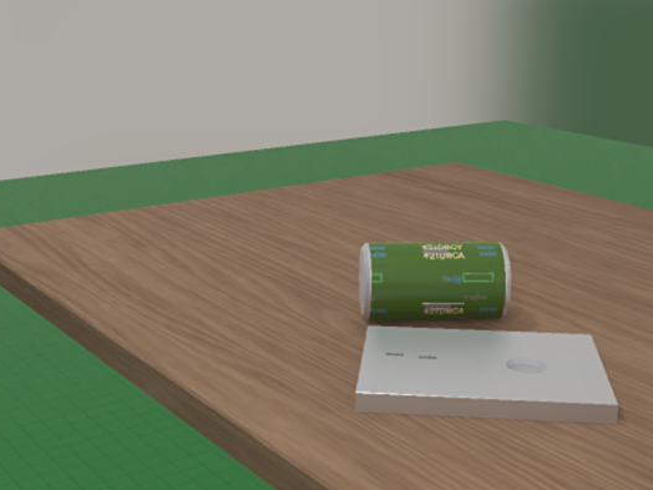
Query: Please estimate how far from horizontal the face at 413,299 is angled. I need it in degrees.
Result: 79
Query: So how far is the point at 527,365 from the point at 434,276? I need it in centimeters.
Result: 13
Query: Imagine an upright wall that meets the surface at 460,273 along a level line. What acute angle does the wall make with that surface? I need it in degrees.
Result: 28
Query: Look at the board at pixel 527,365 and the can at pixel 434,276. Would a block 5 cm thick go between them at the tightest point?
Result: No
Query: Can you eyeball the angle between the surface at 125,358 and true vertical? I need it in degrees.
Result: 1
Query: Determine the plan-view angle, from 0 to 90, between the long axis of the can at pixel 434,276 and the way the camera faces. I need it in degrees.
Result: 87
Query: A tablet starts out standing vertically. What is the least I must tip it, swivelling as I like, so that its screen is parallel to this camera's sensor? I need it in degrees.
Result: 16
